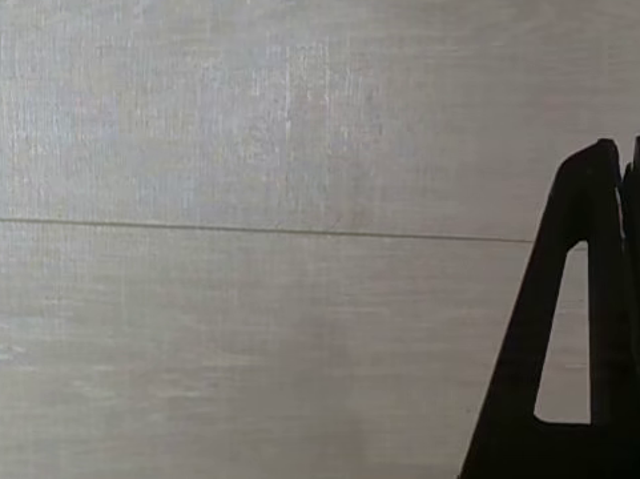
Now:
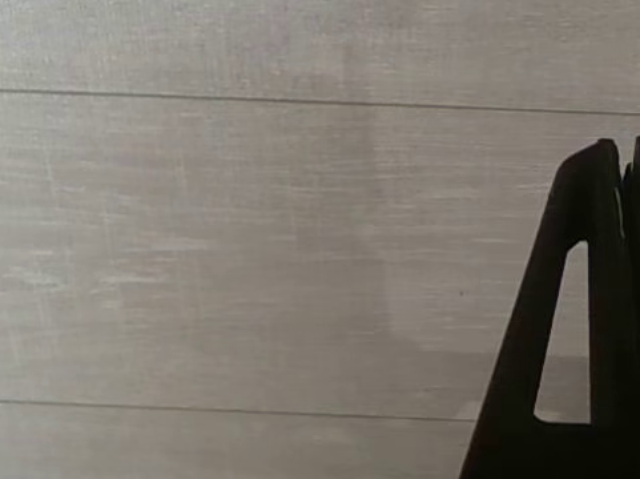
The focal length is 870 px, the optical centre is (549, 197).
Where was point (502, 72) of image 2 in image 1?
[506, 208]
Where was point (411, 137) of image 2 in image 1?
[431, 263]
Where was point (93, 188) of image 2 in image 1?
[159, 308]
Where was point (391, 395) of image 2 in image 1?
out of view
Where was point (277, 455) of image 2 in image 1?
out of view
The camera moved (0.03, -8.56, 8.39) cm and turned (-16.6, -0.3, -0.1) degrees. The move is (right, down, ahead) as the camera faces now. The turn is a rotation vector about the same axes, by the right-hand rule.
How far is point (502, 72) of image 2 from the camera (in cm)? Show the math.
In image 1: (506, 208)
Lens distortion: small
Corrected for the turn = (506, 208) rotated by (16.6, 0.3, 0.1) degrees = (509, -50)
Parallax in y = -50 − 72 = -122 px
Pixels from centre = -50 − 197 = -247 px
Depth = (focal length × move down − pixels from centre × move ahead) / parallax = (870 × (-8.56) − (-247) × 8.39) / (-122) = (-7447.2 − (-2072.33)) / (-122) = -5374.87 / (-122) = 44.1 cm
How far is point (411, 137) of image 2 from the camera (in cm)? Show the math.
In image 1: (431, 263)
Lens distortion: small
Corrected for the turn = (431, 263) rotated by (16.6, 0.3, 0.1) degrees = (433, 8)
Parallax in y = 8 − 137 = -129 px
Pixels from centre = 8 − 197 = -189 px
Depth = (focal length × move down − pixels from centre × move ahead) / parallax = (870 × (-8.56) − (-189) × 8.39) / (-129) = (-7447.2 − (-1585.71)) / (-129) = -5861.49 / (-129) = 45.4 cm
